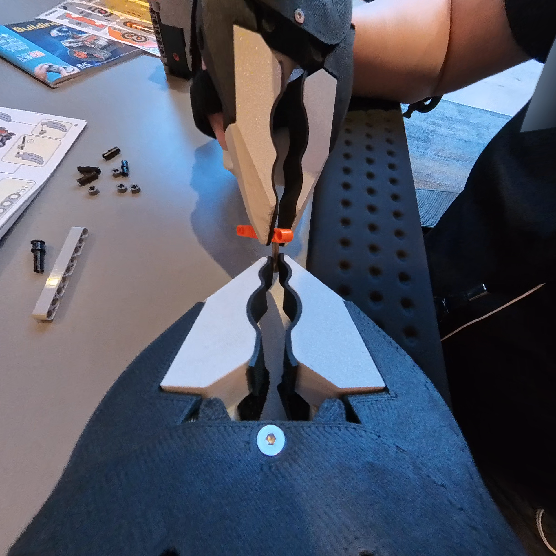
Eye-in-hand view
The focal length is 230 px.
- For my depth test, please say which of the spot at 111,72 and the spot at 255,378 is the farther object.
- The farther one is the spot at 111,72.
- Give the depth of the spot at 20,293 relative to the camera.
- Approximately 15.5 cm.
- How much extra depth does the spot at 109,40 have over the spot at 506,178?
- 9.9 cm, approximately.
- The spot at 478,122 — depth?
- Roughly 174.7 cm.
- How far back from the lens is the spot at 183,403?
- Depth: 6.1 cm.
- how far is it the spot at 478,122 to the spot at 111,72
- Around 243.0 cm, point to point.
